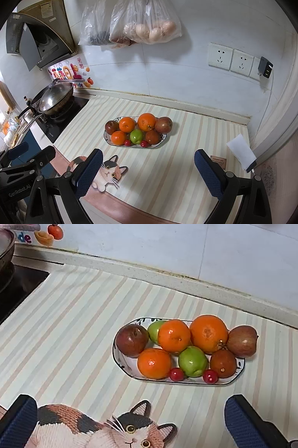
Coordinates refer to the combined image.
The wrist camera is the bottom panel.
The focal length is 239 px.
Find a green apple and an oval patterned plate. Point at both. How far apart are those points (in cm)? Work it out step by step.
Green apple: at (192, 361), depth ≈ 41.7 cm
Oval patterned plate: at (238, 369), depth ≈ 43.3 cm
Offset across the image ≈ 10.5 cm
Depth offset = 43.3 - 41.7 = 1.6 cm
Straight-line distance = √(offset across the image² + depth offset²) = √(10.5² + 1.6²) = 10.6 cm
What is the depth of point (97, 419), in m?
0.402
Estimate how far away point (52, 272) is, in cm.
69.7
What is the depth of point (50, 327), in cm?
55.1
